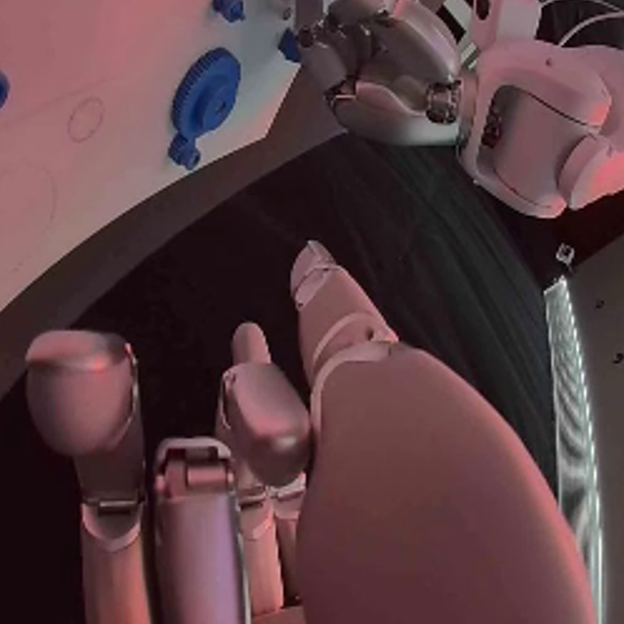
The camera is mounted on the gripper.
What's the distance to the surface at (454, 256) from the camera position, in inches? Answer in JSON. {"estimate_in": 56.3}
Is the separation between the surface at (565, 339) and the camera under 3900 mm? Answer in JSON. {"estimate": true}
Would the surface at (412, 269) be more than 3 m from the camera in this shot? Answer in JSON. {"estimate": false}
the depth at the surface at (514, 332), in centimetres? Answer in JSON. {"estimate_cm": 156.1}
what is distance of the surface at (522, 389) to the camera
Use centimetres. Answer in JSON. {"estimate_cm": 134.9}
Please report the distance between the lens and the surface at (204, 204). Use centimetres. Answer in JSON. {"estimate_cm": 41.0}
